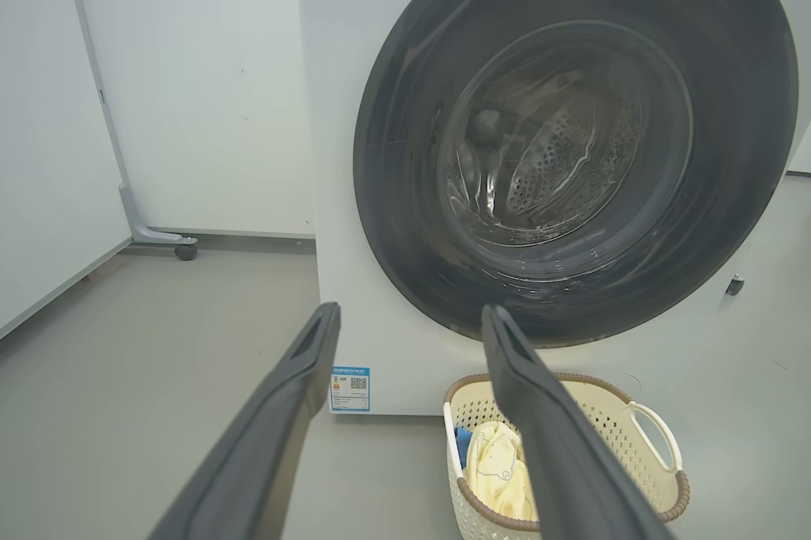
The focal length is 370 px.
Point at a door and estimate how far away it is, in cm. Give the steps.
Location: (395, 187)
Opposite edges: (353, 174), (780, 174)
Size in pixels = 780 − 353 = 427 px
Actual size ≈ 46.8 cm
Distance from the camera = focal length × actual size / size in pixels = 370 × 46.8 / 427 = 40.6 cm
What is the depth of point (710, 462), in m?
0.60
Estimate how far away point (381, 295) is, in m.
0.50
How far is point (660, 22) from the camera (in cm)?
34.3
